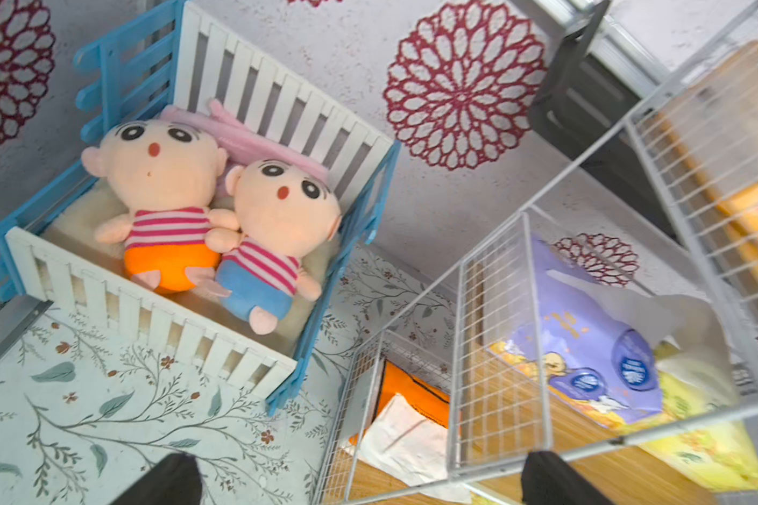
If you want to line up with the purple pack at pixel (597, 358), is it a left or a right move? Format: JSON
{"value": "right"}
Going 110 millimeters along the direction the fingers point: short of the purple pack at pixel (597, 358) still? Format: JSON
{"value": true}
